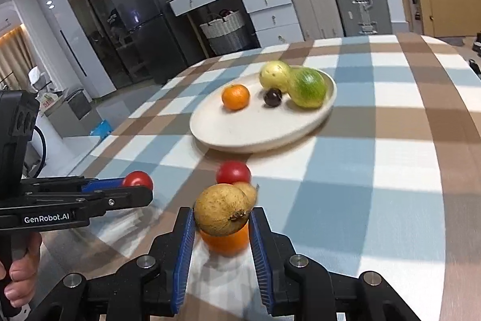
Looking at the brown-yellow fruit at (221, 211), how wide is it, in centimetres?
2.8 cm
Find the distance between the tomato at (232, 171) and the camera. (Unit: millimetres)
227 mm
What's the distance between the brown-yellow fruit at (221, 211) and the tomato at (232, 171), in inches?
4.3 in
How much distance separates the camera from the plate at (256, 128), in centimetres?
30.9 cm
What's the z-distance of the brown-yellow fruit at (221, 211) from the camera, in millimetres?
119 mm
